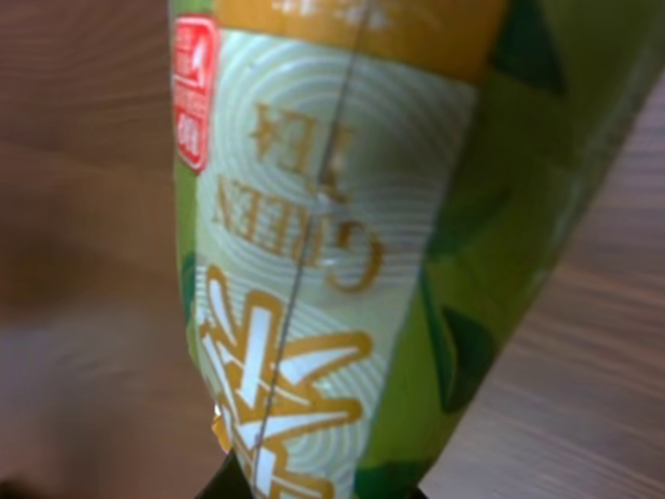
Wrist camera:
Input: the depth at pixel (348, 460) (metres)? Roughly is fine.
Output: Around 0.06 metres.
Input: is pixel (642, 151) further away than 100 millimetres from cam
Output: yes
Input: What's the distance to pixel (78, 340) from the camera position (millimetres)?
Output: The depth is 398 millimetres.
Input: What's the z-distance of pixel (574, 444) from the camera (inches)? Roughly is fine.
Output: The camera is 9 inches from pixel (574, 444).
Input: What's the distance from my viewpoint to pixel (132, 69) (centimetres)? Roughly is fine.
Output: Close to 32 centimetres.
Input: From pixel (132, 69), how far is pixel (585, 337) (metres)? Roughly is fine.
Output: About 0.34 metres, straight-line.
